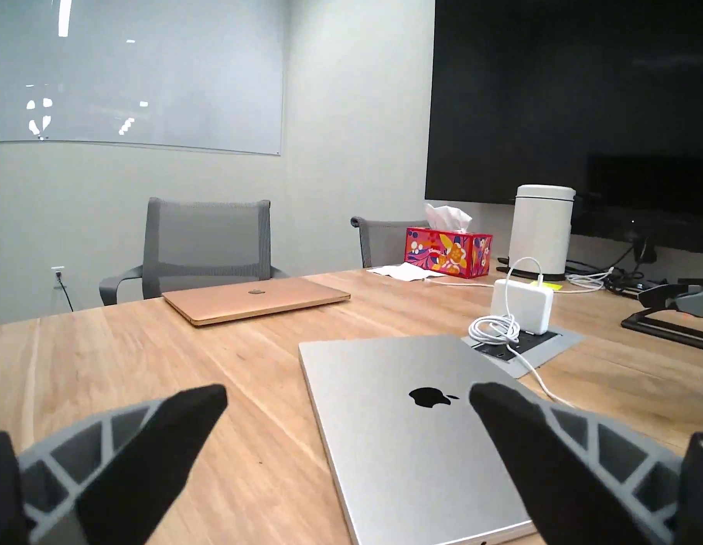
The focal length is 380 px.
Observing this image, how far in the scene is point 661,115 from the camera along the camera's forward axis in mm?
861

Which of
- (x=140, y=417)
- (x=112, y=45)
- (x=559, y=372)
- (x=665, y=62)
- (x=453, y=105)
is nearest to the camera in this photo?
(x=140, y=417)

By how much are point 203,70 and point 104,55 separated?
59.1cm

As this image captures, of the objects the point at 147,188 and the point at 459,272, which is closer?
the point at 459,272

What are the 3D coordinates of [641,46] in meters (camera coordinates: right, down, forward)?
(0.789, -0.625, 0.876)

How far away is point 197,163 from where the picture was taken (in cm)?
236.7

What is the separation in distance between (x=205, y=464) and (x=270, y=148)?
2.635 m

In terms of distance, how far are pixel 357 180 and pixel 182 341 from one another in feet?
5.734

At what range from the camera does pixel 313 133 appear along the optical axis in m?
2.389

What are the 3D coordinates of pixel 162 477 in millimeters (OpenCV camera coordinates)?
(-43, 46, 77)

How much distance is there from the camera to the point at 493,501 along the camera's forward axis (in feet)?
0.732

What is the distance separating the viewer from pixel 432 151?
59.53 inches

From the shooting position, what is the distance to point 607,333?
1.971 ft

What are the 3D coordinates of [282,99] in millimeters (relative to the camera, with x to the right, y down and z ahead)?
(-485, -1238, 2650)

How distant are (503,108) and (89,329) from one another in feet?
4.357

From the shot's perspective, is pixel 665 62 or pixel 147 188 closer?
pixel 665 62

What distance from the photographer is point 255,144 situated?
8.463 ft

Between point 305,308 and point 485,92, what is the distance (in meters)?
1.088

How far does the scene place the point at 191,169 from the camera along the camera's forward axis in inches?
92.56

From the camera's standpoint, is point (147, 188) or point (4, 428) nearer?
point (4, 428)

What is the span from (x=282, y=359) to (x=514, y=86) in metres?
1.216

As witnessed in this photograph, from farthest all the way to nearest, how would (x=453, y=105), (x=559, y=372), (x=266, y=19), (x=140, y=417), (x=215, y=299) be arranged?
(x=266, y=19)
(x=453, y=105)
(x=215, y=299)
(x=559, y=372)
(x=140, y=417)

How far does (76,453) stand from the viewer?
6.7 cm
